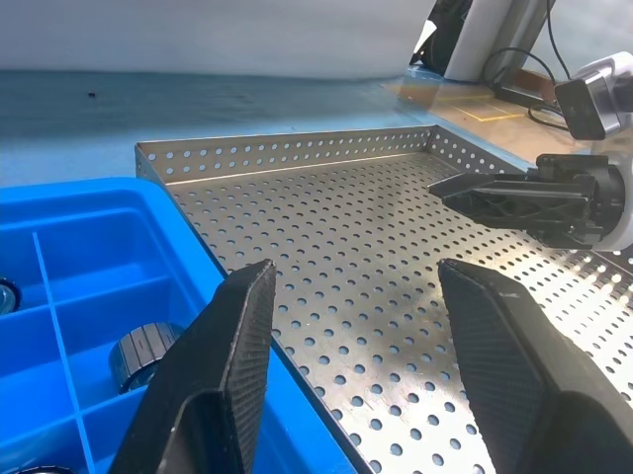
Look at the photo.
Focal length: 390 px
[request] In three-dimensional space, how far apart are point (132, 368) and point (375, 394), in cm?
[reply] Just about 12.1cm.
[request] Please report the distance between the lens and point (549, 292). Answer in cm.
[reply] Roughly 32.1cm.
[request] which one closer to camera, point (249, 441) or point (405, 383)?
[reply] Going with point (249, 441).
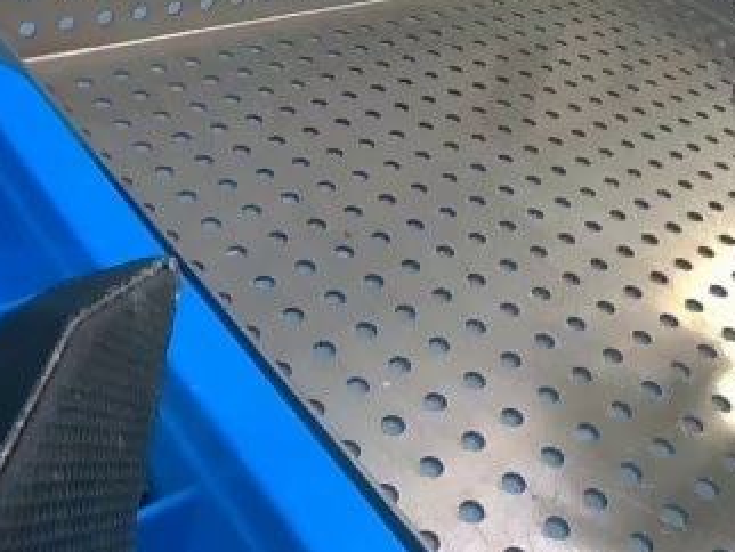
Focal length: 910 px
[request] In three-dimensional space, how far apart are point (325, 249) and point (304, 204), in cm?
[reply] Just about 2.2cm.
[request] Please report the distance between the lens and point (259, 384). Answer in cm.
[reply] Roughly 15.1cm.
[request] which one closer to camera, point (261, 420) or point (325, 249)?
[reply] Going with point (261, 420).
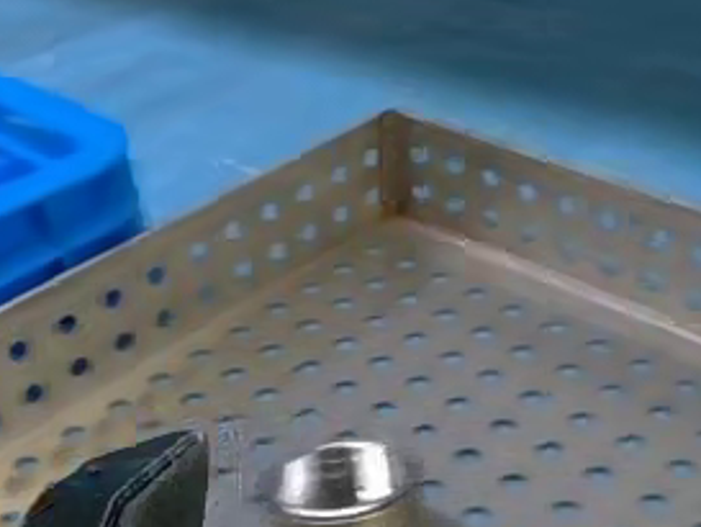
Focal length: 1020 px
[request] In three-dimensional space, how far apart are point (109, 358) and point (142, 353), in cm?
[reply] Just about 1.1cm.
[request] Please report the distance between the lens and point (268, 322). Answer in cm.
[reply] Roughly 29.9cm.
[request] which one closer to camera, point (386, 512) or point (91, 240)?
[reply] Going with point (386, 512).
